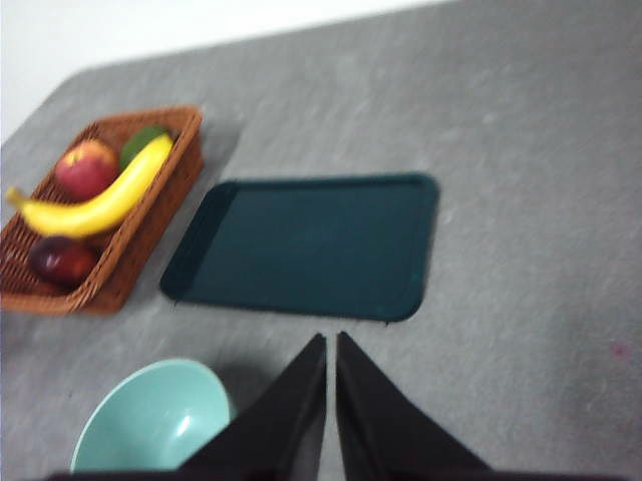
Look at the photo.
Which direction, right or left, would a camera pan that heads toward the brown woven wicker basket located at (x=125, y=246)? left
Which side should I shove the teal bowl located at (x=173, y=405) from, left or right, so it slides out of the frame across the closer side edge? right
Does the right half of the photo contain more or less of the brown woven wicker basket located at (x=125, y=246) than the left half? less
